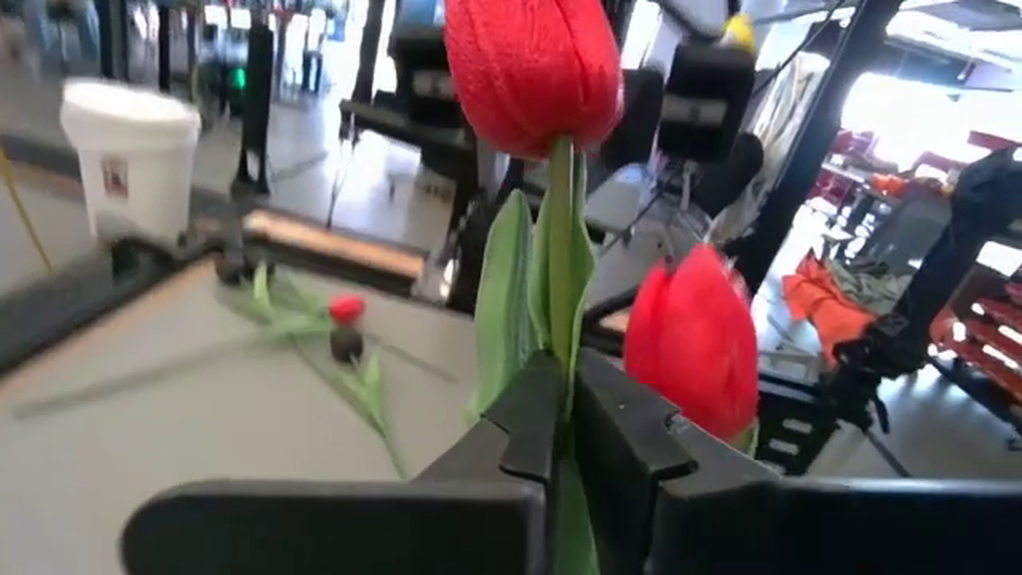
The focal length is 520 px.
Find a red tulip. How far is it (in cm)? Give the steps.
Location: (534, 58)
Endpoints: (452, 79), (620, 79)
Span in pixels = 620 - 452 = 168 px
Actual span ≈ 3.4 cm
Distance from the camera = focal length × actual span / span in pixels = 520 × 3.4 / 168 = 10.5 cm
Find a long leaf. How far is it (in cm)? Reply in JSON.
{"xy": [505, 344], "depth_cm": 11.8}
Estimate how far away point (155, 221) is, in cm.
220.1
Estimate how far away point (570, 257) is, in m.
0.105
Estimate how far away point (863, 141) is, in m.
4.035
